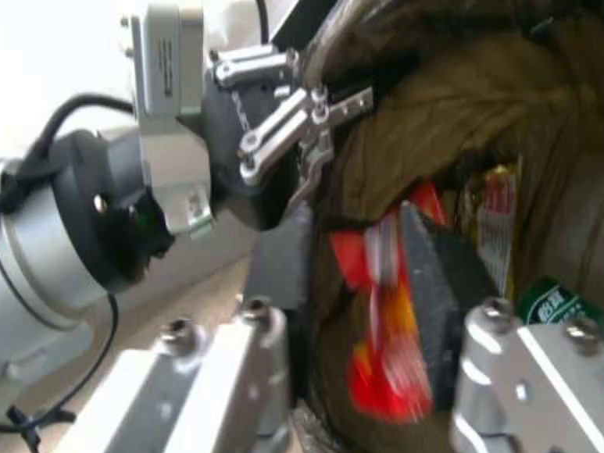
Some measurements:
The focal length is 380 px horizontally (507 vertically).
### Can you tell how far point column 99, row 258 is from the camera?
Around 19.7 cm

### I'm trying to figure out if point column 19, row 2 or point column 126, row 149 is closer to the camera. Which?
Point column 126, row 149

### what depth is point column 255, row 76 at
Around 22.5 cm

